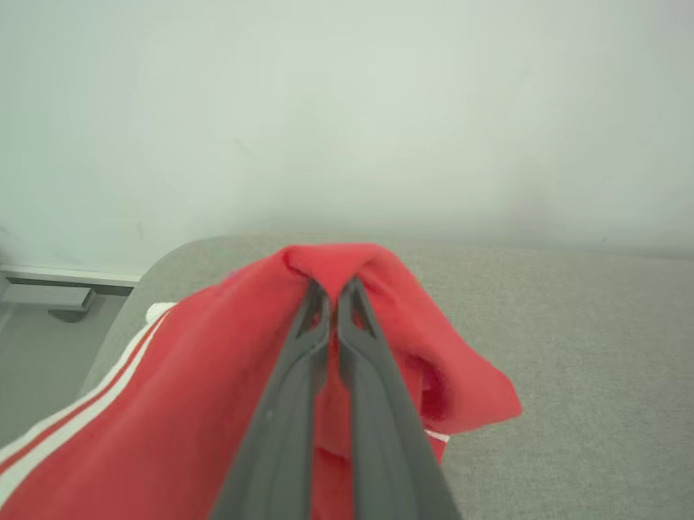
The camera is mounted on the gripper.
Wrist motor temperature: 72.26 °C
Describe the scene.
A gripper with two fingers is holding up a piece of red fabric with white stripes along one side. Behind it is a plain grey surface with a rounded corner, and beyond that a pale wall.
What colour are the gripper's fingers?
The gripper's fingers are dark grey.
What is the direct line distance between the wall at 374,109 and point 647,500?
My estimate is 0.381 m.
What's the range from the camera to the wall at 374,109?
Estimated at 0.375 m.
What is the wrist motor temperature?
The wrist motor temperature is 72.26 °C.
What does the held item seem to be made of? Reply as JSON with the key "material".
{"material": "fabric"}
